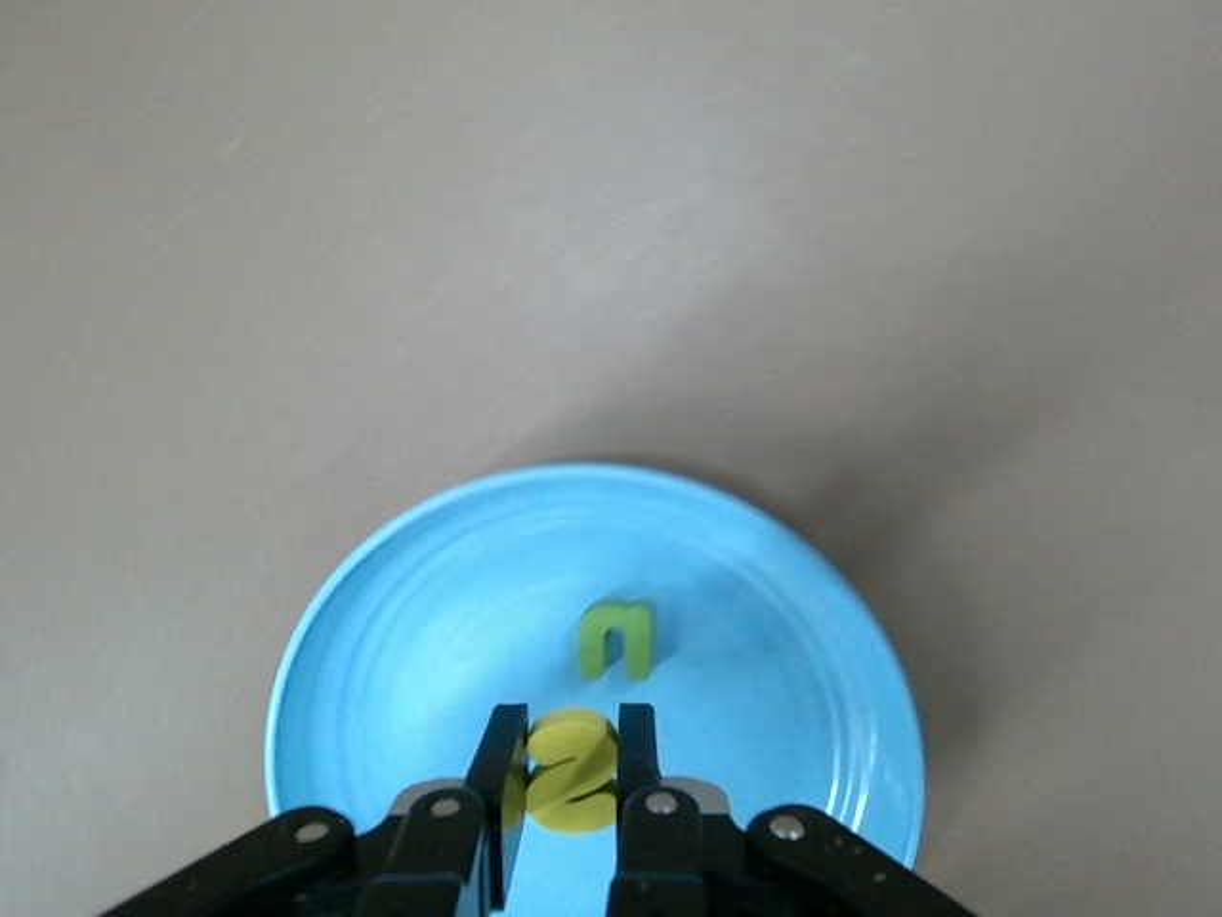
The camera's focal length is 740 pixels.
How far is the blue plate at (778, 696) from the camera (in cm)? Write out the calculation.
Physical size ≈ 17.8 cm
Edges: (294, 635), (900, 673)
Apparent size = √((900 − 294)² + (673 − 635)²) = 607 px
Distance from the camera = focal length × physical size / apparent size = 740 × 17.8 / 607 = 21.7 cm
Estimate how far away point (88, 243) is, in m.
0.232
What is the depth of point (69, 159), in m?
0.228
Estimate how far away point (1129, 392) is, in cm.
21.6
